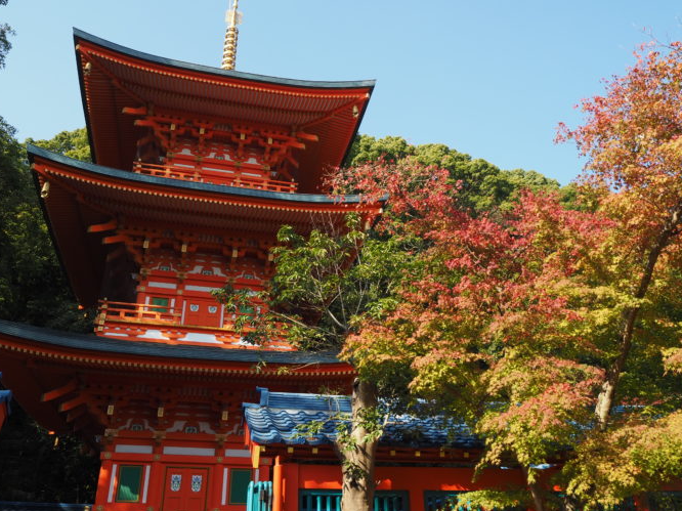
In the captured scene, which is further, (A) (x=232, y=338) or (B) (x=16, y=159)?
(B) (x=16, y=159)

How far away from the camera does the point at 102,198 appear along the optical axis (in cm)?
1420

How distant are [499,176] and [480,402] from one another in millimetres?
32772

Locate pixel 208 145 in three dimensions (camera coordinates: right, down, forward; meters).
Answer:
(-3.98, -3.29, 16.94)

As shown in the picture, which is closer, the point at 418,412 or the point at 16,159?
the point at 418,412

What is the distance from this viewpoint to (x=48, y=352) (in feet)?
36.2

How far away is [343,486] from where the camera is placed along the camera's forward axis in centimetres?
759

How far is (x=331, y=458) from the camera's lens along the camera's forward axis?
8115mm

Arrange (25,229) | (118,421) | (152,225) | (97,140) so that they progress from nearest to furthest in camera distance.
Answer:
(118,421), (152,225), (97,140), (25,229)

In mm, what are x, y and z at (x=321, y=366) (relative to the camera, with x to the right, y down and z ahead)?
(-411, 2284, 11591)

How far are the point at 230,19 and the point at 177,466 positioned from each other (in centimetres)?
1748

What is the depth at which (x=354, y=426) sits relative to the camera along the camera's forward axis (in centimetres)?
828

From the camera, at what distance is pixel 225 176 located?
16525mm

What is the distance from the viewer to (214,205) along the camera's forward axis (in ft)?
46.3

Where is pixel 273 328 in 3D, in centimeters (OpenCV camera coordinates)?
(-132, 143, 1105)

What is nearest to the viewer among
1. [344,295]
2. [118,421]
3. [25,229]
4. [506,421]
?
[506,421]

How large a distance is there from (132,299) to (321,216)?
5709 mm

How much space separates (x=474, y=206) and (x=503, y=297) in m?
29.1

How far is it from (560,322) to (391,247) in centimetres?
331

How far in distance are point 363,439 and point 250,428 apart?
1.56 m

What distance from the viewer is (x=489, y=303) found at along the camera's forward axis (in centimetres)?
838

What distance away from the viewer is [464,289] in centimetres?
806

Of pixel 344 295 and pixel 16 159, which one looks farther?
pixel 16 159
